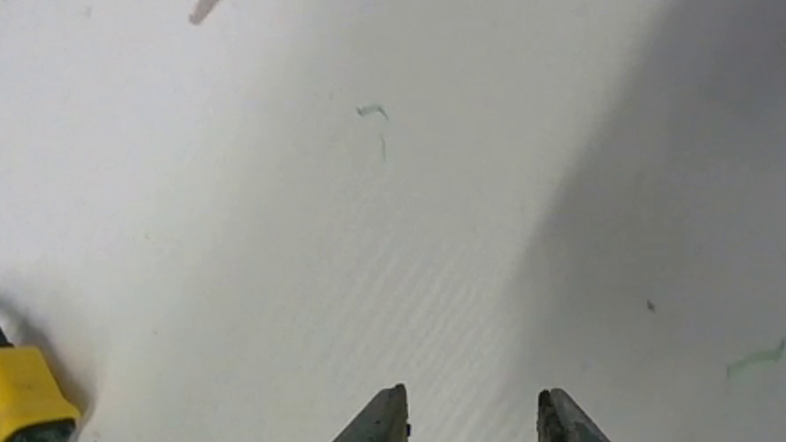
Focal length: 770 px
Q1. Which half of the photo, left or right, would you crop off to keep the padlock?
A1. Right.

Q2. Which side of the frame should the arm head for if it wants to avoid the padlock: right or left?
A2. Right.

